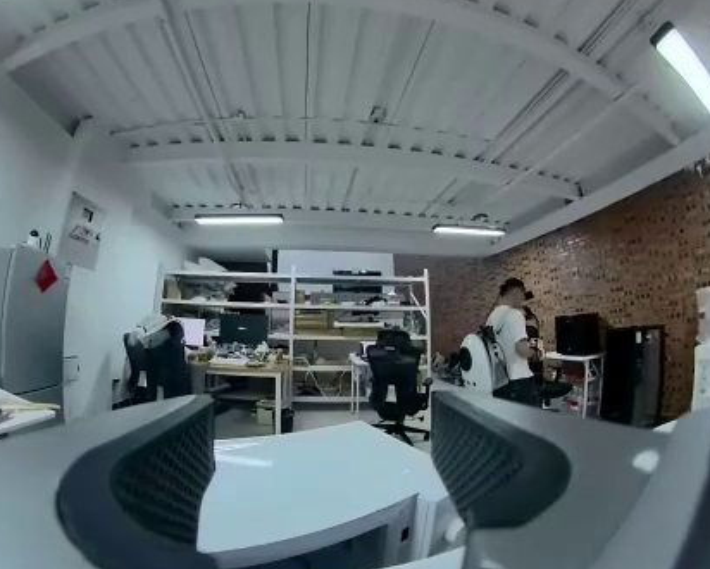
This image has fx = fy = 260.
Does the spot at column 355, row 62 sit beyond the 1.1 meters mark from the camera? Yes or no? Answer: Yes
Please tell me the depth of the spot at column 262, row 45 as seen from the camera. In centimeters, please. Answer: 150.6 centimeters
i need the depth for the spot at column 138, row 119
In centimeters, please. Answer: 186.0 centimeters
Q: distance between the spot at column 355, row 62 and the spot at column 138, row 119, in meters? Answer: 2.284 meters
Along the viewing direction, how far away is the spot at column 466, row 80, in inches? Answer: 76.0 inches
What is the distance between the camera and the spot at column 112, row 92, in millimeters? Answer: 1448 millimeters
